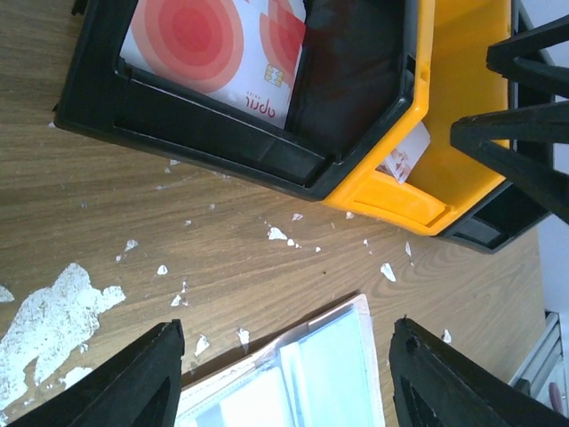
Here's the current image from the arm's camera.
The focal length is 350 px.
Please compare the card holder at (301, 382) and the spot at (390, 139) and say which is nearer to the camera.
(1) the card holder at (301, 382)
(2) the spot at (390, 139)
(2) the spot at (390, 139)
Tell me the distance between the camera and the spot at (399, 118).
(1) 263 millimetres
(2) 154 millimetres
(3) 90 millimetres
(2) 154 millimetres
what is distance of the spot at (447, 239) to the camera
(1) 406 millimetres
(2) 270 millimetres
(2) 270 millimetres
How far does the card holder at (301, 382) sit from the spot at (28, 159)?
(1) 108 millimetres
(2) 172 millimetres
(2) 172 millimetres
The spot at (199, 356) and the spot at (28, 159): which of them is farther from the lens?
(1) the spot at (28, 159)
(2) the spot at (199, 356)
(2) the spot at (199, 356)
